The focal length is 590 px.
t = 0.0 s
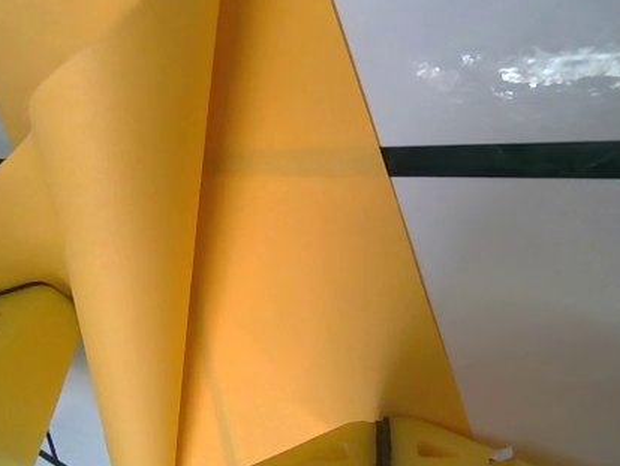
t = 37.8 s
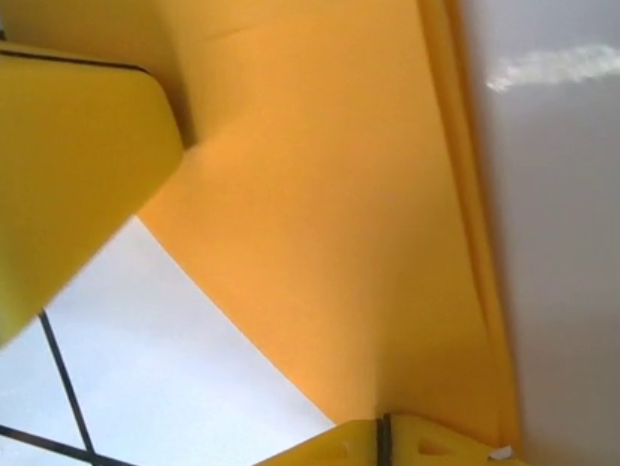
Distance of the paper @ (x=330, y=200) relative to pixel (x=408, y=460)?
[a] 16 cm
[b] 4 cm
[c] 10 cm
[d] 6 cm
b
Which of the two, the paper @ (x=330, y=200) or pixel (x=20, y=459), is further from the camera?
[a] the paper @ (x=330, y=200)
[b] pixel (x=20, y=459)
b
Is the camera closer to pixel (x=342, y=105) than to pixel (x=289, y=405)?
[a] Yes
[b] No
a
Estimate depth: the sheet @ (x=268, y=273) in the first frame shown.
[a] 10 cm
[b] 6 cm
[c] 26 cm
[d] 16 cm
a
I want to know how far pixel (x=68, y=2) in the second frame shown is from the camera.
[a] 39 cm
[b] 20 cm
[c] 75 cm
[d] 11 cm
d
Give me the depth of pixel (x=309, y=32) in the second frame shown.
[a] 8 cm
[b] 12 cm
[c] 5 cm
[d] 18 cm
a
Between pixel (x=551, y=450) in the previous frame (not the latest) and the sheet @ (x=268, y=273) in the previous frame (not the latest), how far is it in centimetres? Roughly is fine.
5 cm
